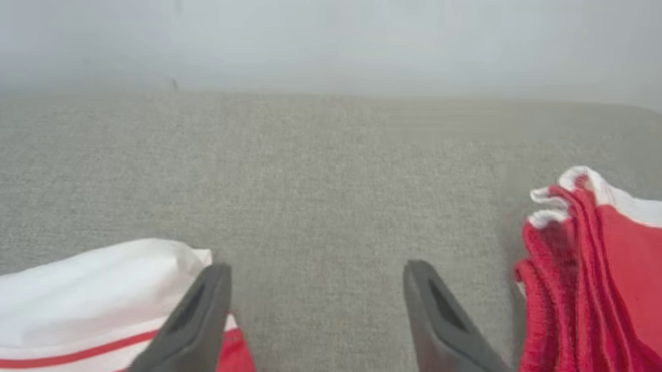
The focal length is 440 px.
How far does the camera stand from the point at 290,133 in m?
0.316

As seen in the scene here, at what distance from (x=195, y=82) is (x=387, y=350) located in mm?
400

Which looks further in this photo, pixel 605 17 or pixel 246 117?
pixel 605 17

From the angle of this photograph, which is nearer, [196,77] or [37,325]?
[37,325]

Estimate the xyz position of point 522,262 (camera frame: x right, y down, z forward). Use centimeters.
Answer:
(10.0, 3.9, 22.1)

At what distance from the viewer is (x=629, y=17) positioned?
433 millimetres

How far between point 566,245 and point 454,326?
0.154m

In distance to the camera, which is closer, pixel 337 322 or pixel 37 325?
pixel 37 325

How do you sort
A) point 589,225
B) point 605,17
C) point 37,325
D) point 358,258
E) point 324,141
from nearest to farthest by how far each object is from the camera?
point 37,325, point 589,225, point 358,258, point 324,141, point 605,17

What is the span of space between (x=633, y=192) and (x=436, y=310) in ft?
0.893

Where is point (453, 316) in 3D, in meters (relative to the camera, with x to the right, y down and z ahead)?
(0.026, 0.027, 0.087)

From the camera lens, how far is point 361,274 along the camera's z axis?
0.758 feet

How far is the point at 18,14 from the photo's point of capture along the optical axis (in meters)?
0.454

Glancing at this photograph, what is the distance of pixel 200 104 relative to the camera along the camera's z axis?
13.33 inches

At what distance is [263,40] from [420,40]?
158 mm

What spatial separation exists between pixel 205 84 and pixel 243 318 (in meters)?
0.358

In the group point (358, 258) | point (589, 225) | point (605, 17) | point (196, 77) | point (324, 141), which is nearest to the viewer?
point (589, 225)

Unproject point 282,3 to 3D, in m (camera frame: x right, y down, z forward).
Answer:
(-0.045, -0.169, 0.442)

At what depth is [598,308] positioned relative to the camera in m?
0.176

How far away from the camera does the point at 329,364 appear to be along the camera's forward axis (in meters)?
0.195

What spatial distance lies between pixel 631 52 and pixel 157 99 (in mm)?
454

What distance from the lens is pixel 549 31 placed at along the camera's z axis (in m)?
0.448

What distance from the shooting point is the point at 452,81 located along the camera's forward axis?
490 millimetres
